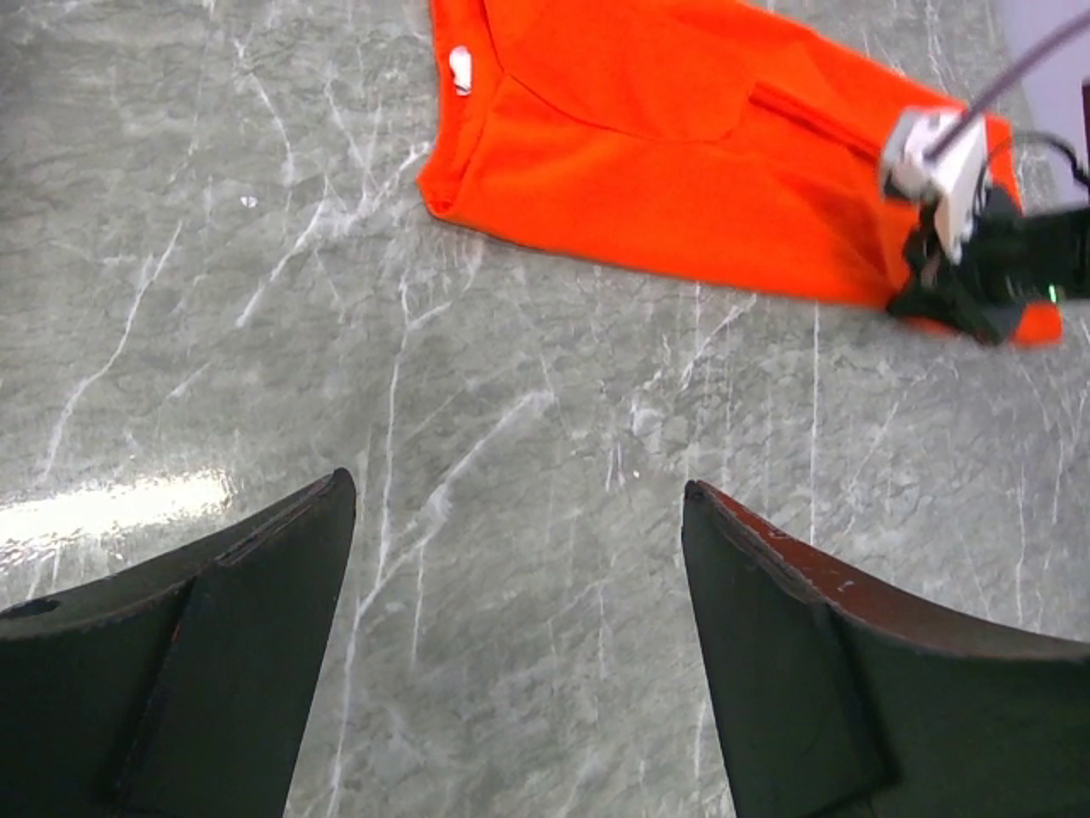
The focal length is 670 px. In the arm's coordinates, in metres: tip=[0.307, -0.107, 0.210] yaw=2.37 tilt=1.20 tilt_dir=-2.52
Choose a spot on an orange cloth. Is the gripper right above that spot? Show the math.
Orange cloth: at (694, 140)
Where the gripper would land: (361, 552)
Gap right in the image ≈ 0.194 m
Gap up in the image ≈ 0.285 m
Image right, in the arm's axes = (cos(yaw), sin(yaw)) = (cos(2.37), sin(2.37)) = (-0.717, 0.697)
Image up, in the arm's axes = (-sin(yaw), cos(yaw)) = (-0.697, -0.717)
Move = gap right × image right + gap up × image up = 0.194 × (-0.717, 0.697) + 0.285 × (-0.697, -0.717) = (-0.338, -0.069) m
Target = tip + move = (0.307, -0.107) + (-0.338, -0.069) = (-0.031, -0.176) m
Distance to move = √((-0.338)² + (-0.069)²) = 0.345 m
Lined up (within 0.02 m)? 0.345 ≥ 0.02, so no
